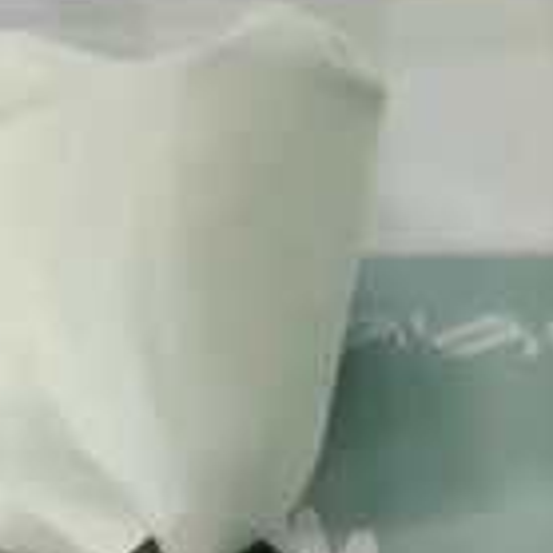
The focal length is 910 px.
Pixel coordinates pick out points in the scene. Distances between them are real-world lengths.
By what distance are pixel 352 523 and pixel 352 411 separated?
0.112ft

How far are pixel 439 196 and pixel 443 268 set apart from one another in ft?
0.059

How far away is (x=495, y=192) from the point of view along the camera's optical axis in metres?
0.203

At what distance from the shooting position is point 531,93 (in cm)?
19.2

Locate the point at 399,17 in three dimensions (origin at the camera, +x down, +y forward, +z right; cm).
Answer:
(-5.6, 21.0, 2.6)

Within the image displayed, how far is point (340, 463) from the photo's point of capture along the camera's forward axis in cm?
25.5

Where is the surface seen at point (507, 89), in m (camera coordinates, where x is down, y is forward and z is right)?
(-0.037, 0.195, 0.046)

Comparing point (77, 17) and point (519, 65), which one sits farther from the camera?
point (77, 17)

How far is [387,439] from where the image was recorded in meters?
0.243

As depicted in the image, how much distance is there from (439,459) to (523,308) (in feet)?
0.159

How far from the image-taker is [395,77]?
21.3cm

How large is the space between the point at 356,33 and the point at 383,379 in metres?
0.085

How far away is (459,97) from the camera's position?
202mm

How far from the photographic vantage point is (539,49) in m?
0.190

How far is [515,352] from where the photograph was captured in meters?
0.213

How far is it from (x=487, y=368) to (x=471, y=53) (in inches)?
2.79

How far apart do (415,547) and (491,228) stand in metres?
0.092

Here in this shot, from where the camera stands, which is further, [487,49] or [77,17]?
[77,17]

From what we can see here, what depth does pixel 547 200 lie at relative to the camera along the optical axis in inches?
7.71

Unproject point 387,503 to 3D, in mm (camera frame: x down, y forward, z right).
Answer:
(62, 248, 30)
